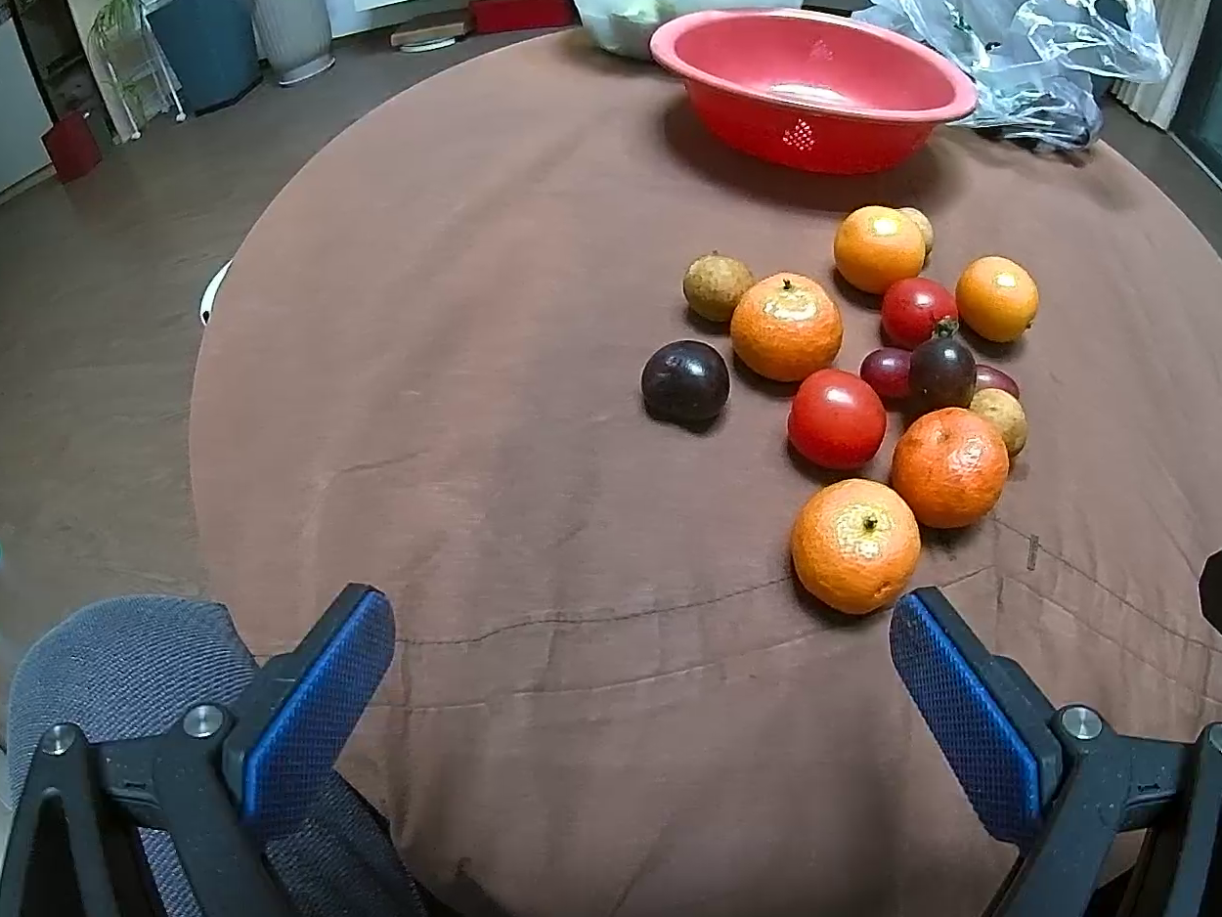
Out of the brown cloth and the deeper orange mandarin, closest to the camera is the deeper orange mandarin.
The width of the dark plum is 3cm.
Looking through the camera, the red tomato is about 18cm away.
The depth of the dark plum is 20cm.
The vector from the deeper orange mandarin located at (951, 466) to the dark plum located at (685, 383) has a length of 9cm.
